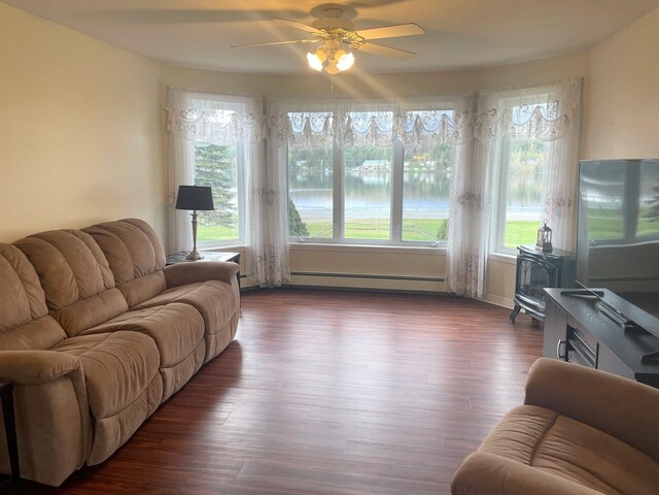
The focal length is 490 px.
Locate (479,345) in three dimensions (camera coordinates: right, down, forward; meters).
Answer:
(1.25, 0.82, 4.07)

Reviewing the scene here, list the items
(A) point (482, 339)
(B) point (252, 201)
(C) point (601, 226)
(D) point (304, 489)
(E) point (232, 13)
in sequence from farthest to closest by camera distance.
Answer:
(B) point (252, 201) → (A) point (482, 339) → (E) point (232, 13) → (C) point (601, 226) → (D) point (304, 489)

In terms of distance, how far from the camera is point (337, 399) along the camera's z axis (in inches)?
122

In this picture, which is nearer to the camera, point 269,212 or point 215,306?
point 215,306

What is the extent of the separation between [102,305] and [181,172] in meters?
2.26

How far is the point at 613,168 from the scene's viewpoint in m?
2.67

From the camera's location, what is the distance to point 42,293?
113 inches

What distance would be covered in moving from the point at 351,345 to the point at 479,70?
3.24 metres

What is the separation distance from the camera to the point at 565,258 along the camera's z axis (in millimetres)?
4219

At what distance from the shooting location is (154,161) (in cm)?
498

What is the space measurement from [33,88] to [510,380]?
3.88 meters

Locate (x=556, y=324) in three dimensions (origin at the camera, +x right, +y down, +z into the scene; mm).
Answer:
(1441, 487, 3102)

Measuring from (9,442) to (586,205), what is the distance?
3.28 meters

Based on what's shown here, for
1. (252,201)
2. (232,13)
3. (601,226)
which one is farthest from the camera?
(252,201)

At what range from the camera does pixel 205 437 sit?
8.79ft

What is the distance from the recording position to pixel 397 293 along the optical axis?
575cm

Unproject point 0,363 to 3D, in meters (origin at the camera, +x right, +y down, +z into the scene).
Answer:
(-1.40, 0.49, 2.08)

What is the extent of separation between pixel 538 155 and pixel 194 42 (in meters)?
3.43

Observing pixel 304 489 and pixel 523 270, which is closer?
pixel 304 489

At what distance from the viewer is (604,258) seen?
279cm

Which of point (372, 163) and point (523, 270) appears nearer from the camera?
point (523, 270)

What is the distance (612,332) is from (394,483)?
131 centimetres

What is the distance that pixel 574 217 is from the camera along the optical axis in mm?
4551
